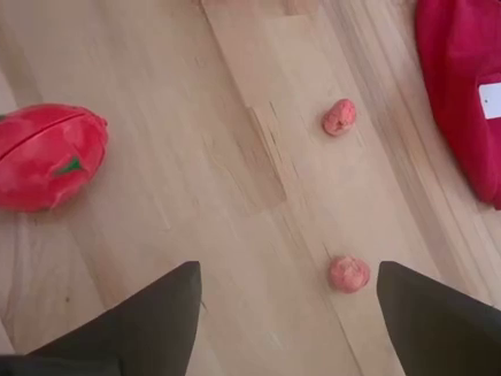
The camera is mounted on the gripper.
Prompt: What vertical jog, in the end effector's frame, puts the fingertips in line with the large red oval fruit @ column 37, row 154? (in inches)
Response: Up 0.8 in.

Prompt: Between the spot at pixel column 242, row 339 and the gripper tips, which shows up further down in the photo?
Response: The spot at pixel column 242, row 339.

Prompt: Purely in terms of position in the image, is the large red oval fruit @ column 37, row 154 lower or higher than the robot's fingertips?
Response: Higher.

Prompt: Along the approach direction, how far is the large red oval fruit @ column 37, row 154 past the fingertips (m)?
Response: 0.069 m.

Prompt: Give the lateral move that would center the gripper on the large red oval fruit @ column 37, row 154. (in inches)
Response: Left 4.4 in.

